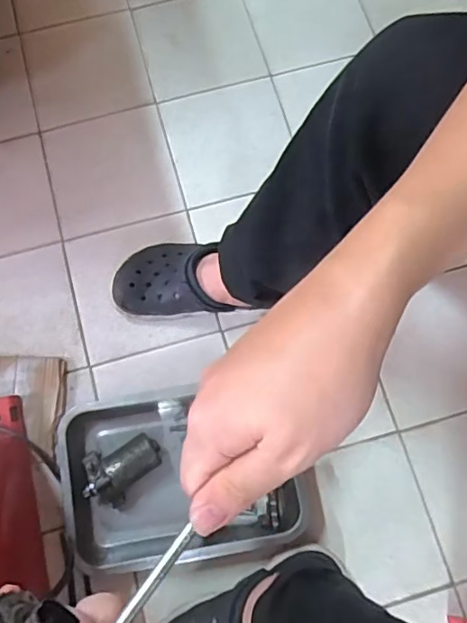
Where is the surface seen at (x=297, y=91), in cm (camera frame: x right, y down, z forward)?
(10.5, -38.1, 89.2)

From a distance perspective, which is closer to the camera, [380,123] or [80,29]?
[380,123]

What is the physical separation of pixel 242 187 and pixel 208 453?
0.671 m

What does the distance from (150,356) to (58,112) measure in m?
0.442

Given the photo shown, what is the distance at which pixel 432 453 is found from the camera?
2.570 ft

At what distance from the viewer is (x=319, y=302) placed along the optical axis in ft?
0.723

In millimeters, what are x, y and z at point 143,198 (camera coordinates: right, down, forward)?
(-149, -185, 840)

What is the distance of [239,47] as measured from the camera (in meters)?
0.894

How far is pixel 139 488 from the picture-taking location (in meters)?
0.763

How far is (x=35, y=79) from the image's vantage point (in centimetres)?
87.0

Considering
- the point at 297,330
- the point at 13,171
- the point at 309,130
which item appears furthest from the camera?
the point at 13,171

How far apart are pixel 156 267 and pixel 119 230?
11.8cm

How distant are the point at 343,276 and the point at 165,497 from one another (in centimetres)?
61.4

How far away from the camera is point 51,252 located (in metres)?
0.822

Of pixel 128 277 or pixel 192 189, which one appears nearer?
pixel 128 277

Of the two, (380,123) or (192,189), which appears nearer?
(380,123)

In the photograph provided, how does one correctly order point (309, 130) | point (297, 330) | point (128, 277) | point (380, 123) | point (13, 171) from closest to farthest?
point (297, 330) < point (380, 123) < point (309, 130) < point (128, 277) < point (13, 171)

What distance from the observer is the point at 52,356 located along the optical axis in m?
0.794

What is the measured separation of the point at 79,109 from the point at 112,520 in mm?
643

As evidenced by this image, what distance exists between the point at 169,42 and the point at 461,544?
2.923 feet

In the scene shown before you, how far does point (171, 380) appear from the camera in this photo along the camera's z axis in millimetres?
808

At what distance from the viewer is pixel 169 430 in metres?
0.772

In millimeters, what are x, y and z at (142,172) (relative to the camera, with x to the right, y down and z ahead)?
(-152, -230, 848)
